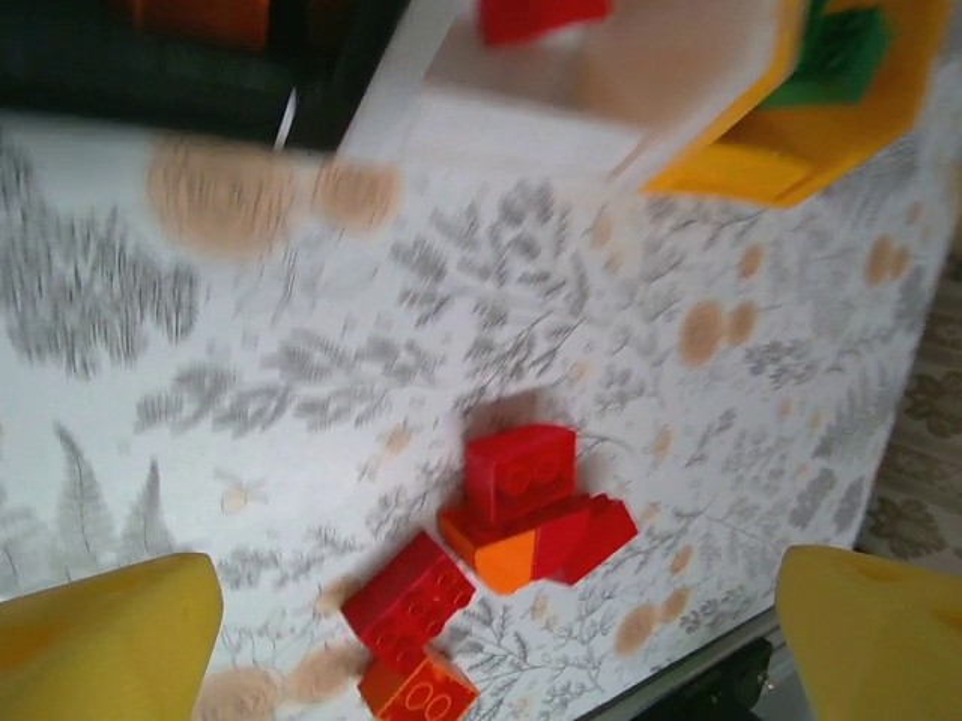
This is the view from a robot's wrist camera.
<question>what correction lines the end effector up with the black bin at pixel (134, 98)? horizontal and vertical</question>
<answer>7.8 cm left, 6.8 cm up</answer>
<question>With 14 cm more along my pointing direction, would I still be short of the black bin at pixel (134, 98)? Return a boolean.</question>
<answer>false</answer>
